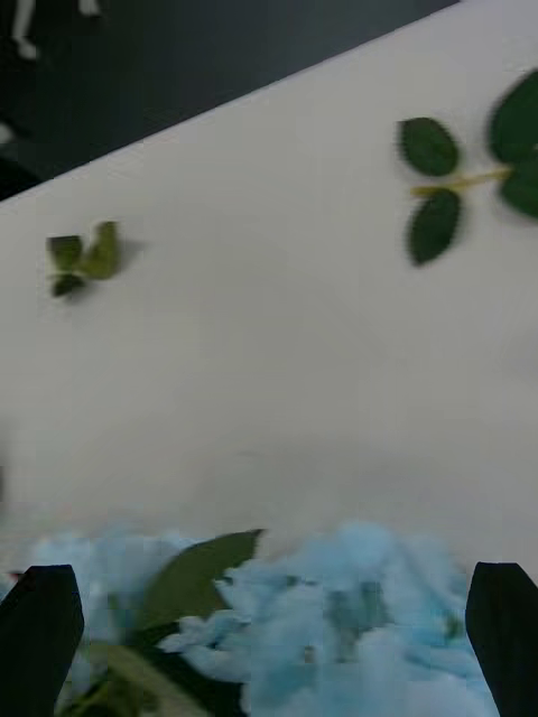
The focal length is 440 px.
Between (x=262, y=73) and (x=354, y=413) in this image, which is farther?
(x=262, y=73)

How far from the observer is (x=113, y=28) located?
5.584 ft

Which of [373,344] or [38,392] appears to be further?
[38,392]

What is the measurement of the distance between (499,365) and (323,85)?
9.02 inches

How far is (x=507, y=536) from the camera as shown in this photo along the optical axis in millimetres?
217

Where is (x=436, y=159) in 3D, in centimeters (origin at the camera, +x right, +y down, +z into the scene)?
(10.1, -11.7, 25.4)

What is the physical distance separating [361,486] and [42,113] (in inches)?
87.58

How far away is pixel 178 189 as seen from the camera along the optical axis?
36.8cm

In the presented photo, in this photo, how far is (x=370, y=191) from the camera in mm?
281

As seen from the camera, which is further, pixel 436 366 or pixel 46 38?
pixel 46 38

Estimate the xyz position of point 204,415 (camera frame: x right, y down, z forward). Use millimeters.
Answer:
(-43, 40, 320)

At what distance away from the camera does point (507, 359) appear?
0.23m

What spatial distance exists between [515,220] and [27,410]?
0.43 meters

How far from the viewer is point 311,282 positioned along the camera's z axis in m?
0.29

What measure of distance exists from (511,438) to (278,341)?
5.84 inches

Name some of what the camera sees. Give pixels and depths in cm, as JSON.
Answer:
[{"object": "sprig", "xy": [450, 189], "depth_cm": 25.1}]

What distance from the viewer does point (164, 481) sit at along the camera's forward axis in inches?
12.96

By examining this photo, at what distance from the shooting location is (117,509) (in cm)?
34.8
